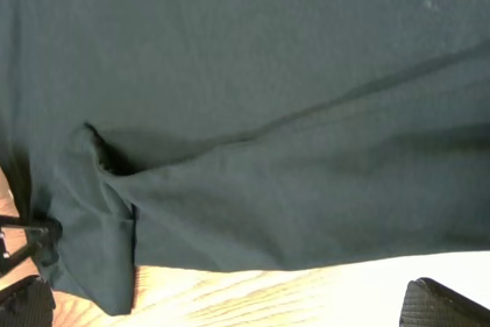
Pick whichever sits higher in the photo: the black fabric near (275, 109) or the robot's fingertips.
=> the black fabric near (275, 109)
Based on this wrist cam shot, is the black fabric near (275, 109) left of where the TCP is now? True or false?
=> false
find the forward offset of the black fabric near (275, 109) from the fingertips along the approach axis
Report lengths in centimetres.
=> 18.9
